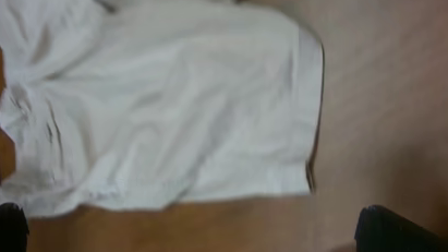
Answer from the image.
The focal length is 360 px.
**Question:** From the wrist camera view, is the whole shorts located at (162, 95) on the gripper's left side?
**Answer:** yep

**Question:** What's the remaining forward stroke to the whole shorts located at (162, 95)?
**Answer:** 0.368 m

